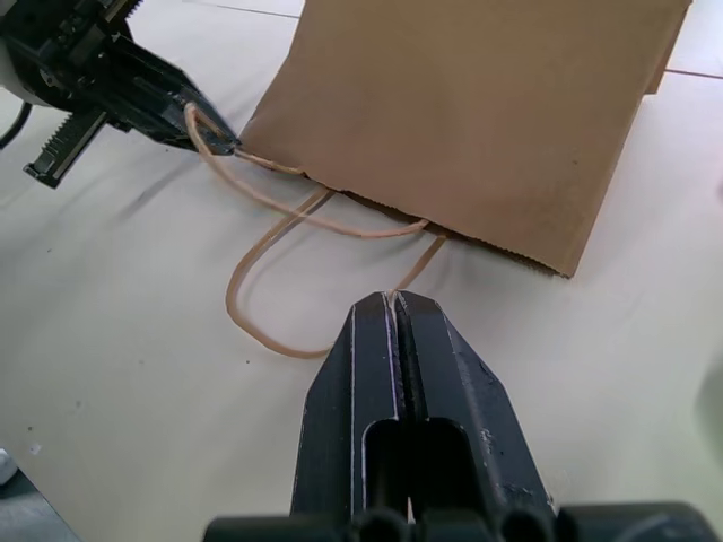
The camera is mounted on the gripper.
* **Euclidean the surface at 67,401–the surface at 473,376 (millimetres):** 207
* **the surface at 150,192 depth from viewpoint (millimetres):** 279
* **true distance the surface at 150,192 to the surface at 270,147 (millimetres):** 87
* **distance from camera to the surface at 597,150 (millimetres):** 194
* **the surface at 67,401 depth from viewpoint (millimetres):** 203
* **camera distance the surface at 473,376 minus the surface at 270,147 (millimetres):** -184
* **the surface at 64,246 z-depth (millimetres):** 263
